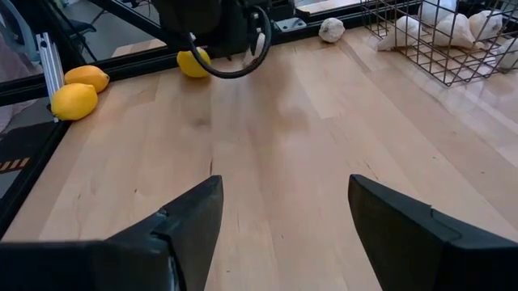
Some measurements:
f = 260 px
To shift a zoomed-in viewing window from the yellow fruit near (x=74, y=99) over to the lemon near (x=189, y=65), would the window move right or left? right
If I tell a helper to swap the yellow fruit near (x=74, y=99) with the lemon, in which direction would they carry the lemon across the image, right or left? left
